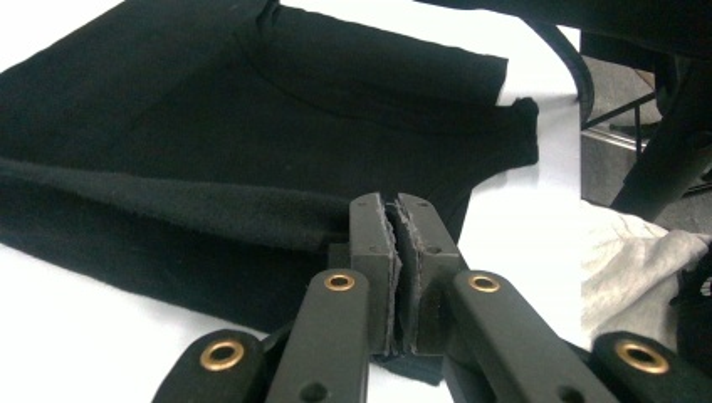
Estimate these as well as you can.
In the depth comparison of the spot at pixel (516, 37) and the garment at (210, 109), the closer one is the garment at (210, 109).
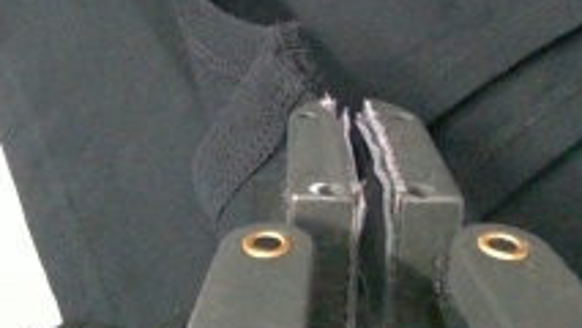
In the depth comparison of the spot at pixel (580, 99) and the spot at pixel (113, 91), the closer one is the spot at pixel (580, 99).
